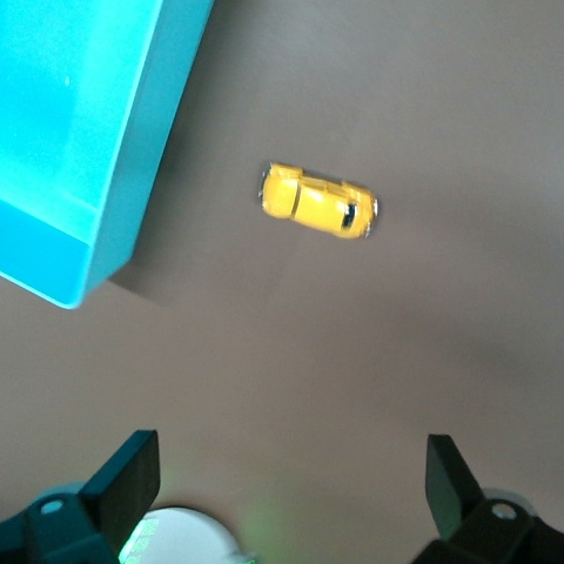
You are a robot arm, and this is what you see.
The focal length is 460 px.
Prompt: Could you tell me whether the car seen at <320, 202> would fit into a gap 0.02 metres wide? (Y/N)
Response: N

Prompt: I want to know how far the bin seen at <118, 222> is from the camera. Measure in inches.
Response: 16.4 inches

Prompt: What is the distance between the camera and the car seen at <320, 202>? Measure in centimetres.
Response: 40.6 centimetres

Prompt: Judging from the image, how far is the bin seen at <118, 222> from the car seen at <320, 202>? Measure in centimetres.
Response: 18.7 centimetres

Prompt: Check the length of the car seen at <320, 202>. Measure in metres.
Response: 0.110 metres

